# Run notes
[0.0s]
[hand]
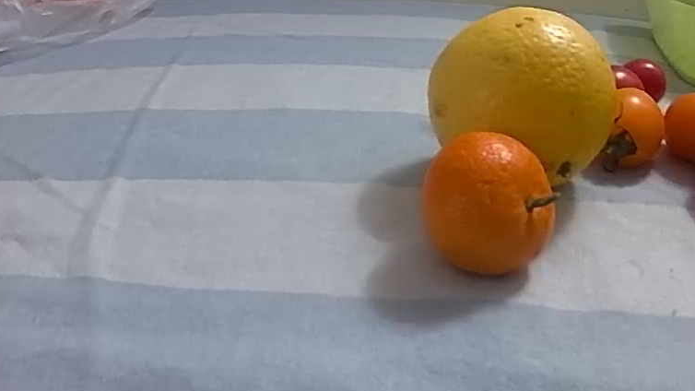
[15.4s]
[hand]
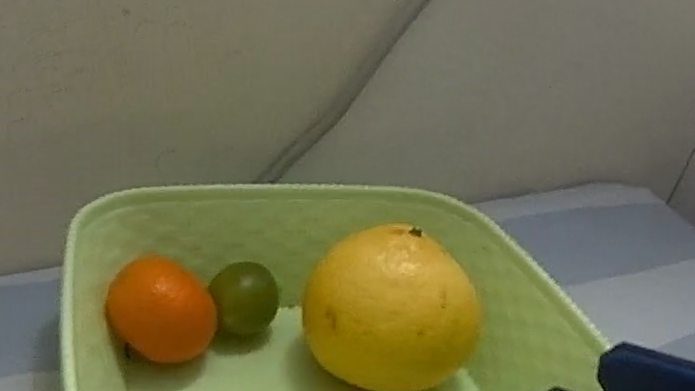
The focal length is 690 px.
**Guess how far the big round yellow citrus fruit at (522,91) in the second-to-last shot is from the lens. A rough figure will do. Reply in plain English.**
Roughly 8 in.

